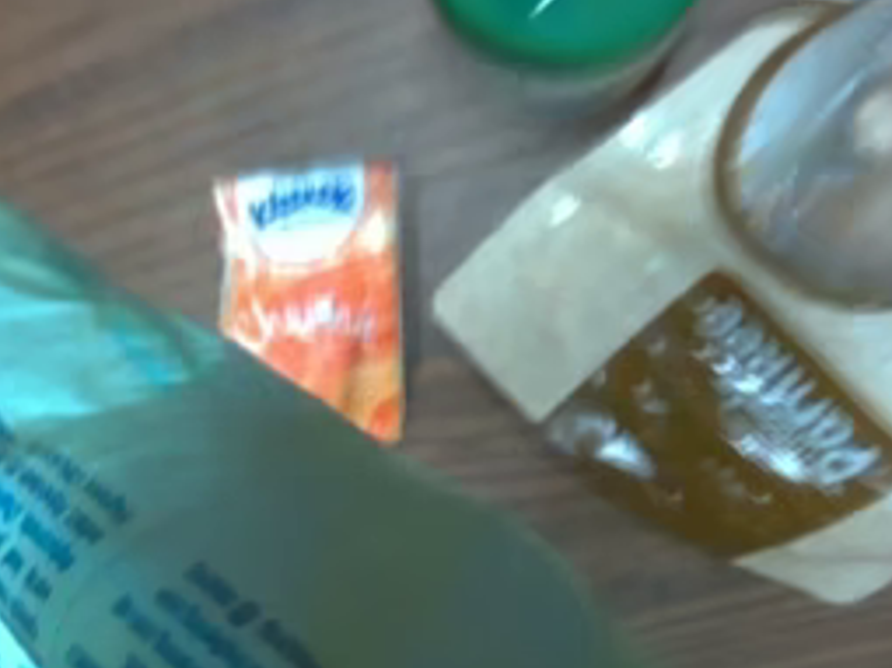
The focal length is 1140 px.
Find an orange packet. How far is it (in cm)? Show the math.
Location: (309, 222)
Edges: (221, 307), (396, 303)
Size in the image = √((396 - 221)² + (307 - 303)²) = 175 px
Physical size ≈ 4.8 cm
Distance from the camera = focal length · physical size / size in the image = 1140 · 4.8 / 175 = 31.3 cm
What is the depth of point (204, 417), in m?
0.094
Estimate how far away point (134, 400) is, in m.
0.095
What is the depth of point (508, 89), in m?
0.302
